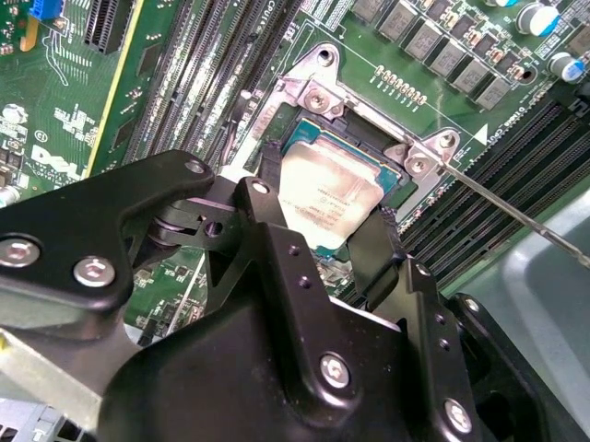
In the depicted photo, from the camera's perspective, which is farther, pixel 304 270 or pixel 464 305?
pixel 464 305

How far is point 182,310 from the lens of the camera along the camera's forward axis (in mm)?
209

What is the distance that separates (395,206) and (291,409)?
0.113 meters

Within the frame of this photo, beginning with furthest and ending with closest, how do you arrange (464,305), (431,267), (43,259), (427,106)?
1. (431,267)
2. (427,106)
3. (464,305)
4. (43,259)

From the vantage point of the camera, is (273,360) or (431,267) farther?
(431,267)

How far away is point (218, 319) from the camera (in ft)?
0.226

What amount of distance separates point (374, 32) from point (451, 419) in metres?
0.111

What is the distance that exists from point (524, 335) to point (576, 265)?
0.034 meters

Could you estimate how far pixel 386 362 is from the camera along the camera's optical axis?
0.263ft

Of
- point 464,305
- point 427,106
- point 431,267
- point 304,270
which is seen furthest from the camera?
point 431,267

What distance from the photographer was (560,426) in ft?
0.266

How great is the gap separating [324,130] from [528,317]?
0.113m

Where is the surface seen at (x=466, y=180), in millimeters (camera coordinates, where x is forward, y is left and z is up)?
(126, -60, 13)

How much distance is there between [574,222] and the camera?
152 millimetres

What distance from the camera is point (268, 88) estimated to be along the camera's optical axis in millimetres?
131

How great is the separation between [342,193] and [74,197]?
3.81 inches

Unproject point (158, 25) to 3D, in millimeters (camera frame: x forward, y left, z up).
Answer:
(107, 40, 57)

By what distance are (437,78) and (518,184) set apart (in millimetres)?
57

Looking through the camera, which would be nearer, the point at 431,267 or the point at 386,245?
the point at 386,245

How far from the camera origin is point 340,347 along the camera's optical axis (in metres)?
0.067

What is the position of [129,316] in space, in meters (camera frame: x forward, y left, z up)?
(0.216, 0.097, -0.058)

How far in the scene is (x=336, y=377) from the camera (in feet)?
0.200

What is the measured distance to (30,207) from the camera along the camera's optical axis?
0.221ft
